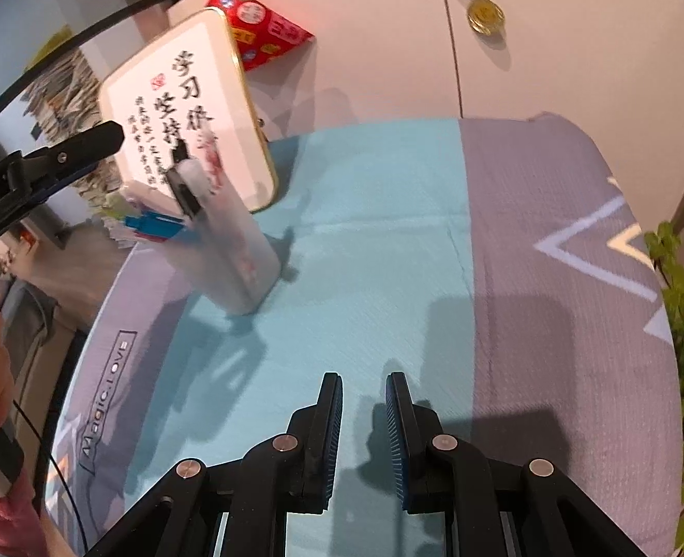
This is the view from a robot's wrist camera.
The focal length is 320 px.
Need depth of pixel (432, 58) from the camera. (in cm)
~42.4 cm

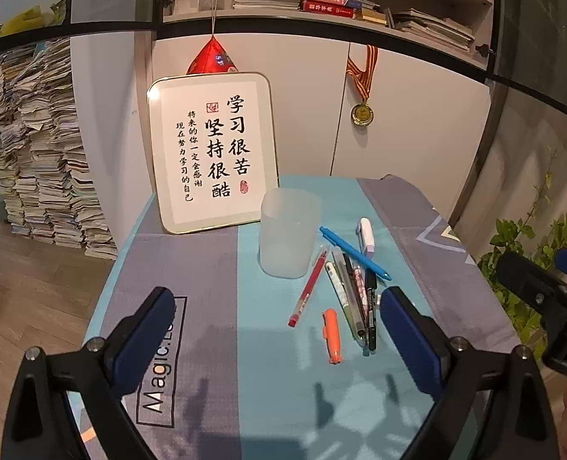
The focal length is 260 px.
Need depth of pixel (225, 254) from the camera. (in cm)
~35.8 cm

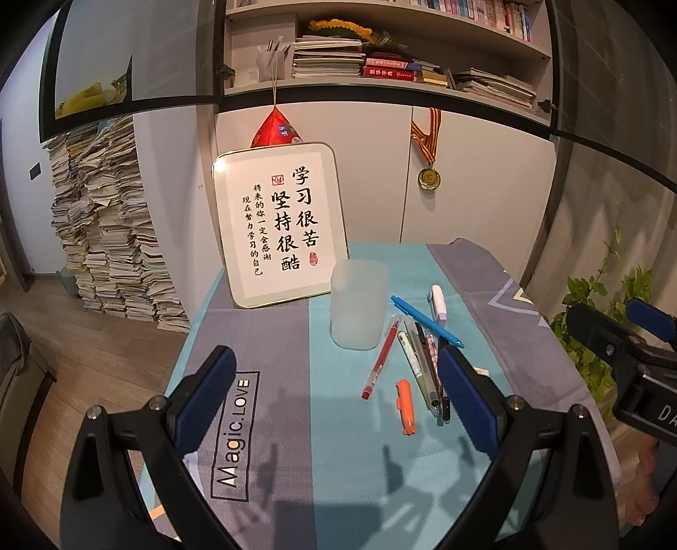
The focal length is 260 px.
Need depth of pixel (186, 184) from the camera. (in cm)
~58.2 cm

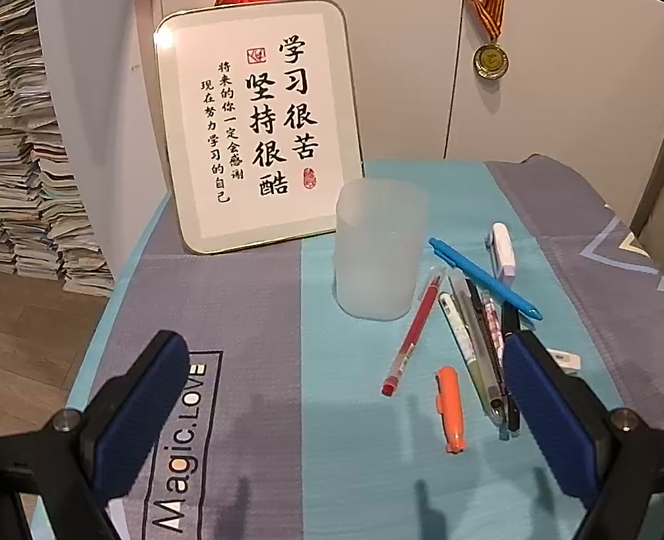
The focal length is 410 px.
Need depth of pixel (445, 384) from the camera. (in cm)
~27.4 cm

